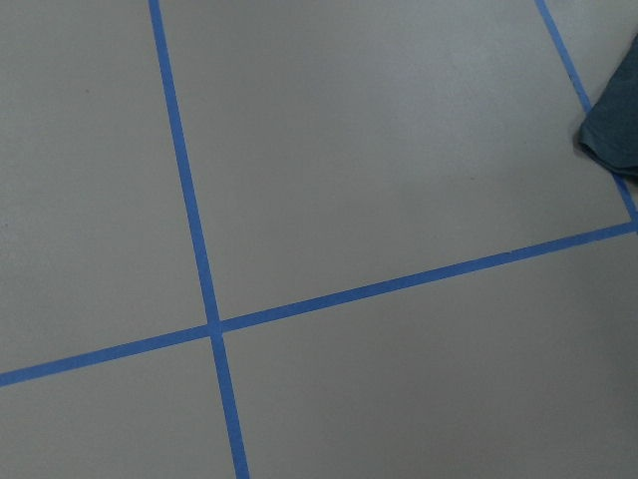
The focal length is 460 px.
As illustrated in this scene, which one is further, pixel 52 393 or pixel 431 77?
pixel 431 77

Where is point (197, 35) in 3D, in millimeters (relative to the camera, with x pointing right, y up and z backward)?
(-121, 205, -460)

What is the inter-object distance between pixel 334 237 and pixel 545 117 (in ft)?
0.819

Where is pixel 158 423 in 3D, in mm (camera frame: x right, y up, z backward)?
(-127, -142, -363)

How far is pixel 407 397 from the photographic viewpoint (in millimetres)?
382

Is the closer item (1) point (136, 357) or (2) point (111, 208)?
(1) point (136, 357)

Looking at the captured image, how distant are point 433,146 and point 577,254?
166mm

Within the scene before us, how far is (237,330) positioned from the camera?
1.268 ft

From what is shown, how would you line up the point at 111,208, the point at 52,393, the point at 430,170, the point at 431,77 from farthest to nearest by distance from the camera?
the point at 431,77, the point at 430,170, the point at 111,208, the point at 52,393

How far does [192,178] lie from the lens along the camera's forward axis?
1.376 feet

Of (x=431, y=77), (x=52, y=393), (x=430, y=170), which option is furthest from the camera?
(x=431, y=77)

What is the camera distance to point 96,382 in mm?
368

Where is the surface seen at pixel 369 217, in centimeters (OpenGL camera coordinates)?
(4.5, 2.3, -42.1)

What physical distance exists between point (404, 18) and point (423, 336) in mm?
326

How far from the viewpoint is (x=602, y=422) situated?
1.271 ft

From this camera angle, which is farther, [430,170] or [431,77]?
[431,77]

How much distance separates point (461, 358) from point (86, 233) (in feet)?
1.110

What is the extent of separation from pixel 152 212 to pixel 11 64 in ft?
0.673

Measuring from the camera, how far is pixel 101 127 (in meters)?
0.426

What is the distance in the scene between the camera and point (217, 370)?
1.237ft

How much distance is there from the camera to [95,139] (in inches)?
16.65

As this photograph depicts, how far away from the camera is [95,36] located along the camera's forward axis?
451 millimetres

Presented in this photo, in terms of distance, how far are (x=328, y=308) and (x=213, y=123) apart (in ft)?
0.667
